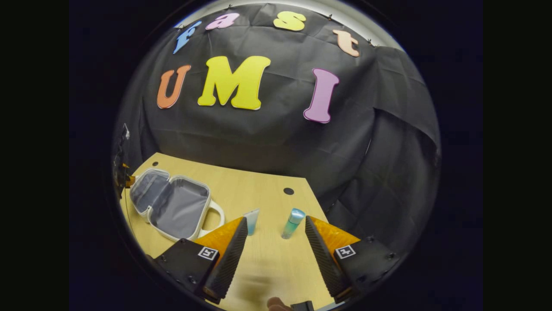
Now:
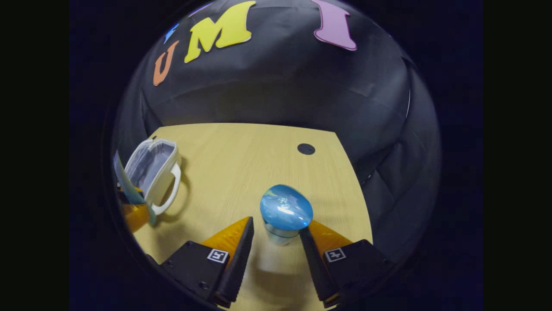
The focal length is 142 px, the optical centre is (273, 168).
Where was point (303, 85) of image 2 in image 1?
[288, 146]
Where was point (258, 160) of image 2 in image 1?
[261, 200]
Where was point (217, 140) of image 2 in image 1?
[228, 183]
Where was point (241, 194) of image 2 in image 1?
[258, 220]
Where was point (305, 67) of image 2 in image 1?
[292, 133]
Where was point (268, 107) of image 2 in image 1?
[261, 160]
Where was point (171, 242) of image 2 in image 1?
hidden
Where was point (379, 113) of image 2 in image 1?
[338, 162]
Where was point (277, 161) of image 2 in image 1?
[273, 201]
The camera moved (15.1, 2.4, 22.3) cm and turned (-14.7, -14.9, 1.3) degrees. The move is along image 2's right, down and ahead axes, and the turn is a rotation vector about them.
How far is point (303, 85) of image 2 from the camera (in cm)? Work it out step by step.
Match in image 1: (288, 146)
Lens distortion: too large to triangulate
Depth by eye ≈ 43.2 cm
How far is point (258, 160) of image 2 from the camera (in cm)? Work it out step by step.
Match in image 1: (261, 200)
Lens distortion: small
Corrected for the turn = (261, 200) rotated by (14.7, 14.9, -1.3) degrees = (299, 163)
Disparity in x = 299 - 258 = 41 px
Pixels from centre = 299 - 273 = 26 px
Depth = (focal length * move right - pixels from centre * move ahead) / disparity = (142 * 15.1 - 26 * 22.3) / 41 = (2144.2 - 579.8) / 41 = 1564.4 / 41 = 38.2 cm
